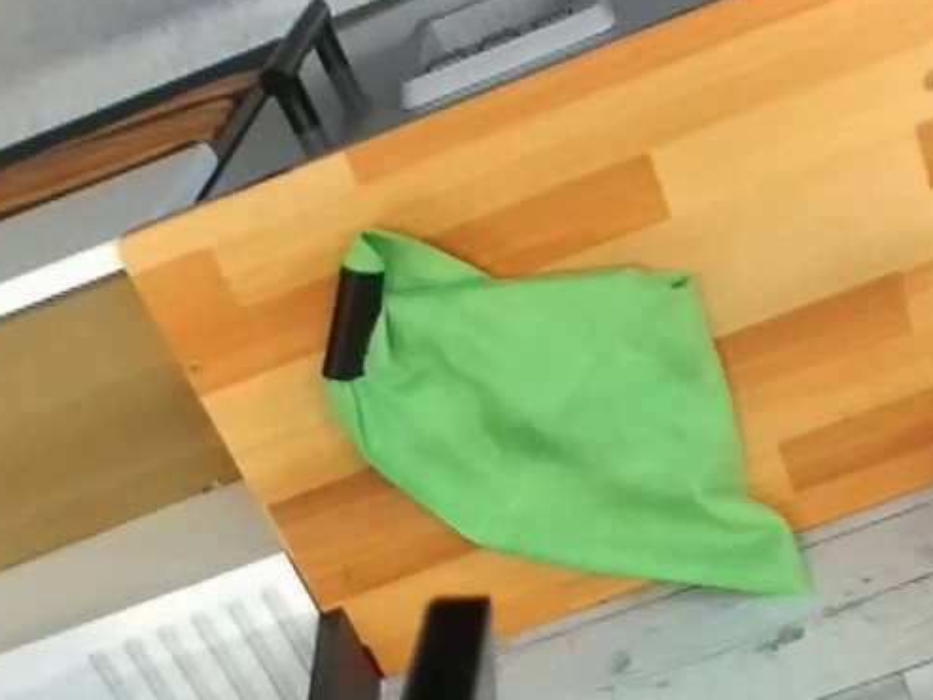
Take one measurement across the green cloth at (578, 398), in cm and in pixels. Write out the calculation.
Actual span: about 12.5 cm
Edges: (554, 563), (597, 271)
Apparent span = sqrt((597 - 554)^2 + (563 - 271)^2) = 295 px
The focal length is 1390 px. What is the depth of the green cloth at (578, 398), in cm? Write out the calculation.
Distance from the camera = focal length * actual span / apparent span = 1390 * 12.5 / 295 = 58.9 cm
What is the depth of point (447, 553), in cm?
65.8
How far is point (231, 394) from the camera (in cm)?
61.7
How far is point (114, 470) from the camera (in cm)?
73.8
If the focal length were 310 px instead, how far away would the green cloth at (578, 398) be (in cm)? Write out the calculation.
Distance from the camera = focal length * actual span / apparent span = 310 * 12.5 / 295 = 13.1 cm
